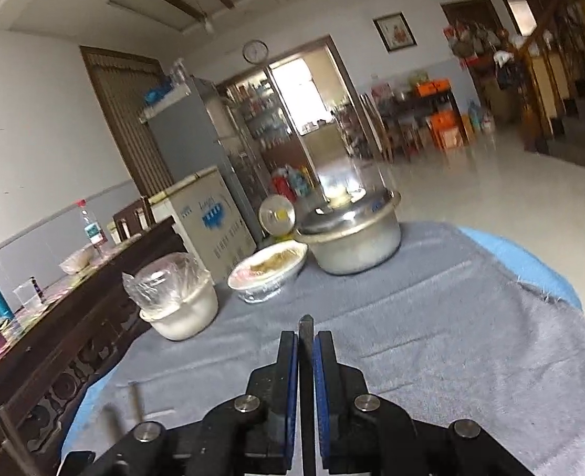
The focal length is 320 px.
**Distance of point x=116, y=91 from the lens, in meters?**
About 2.618 meters from the camera.

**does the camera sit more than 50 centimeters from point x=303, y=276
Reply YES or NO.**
YES

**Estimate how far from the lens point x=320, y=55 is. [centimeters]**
Around 431.4 centimeters.

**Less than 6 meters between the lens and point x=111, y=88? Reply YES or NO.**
YES

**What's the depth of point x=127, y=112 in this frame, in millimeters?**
Estimated at 2715 millimeters.

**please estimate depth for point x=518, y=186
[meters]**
Close to 1.922 meters.

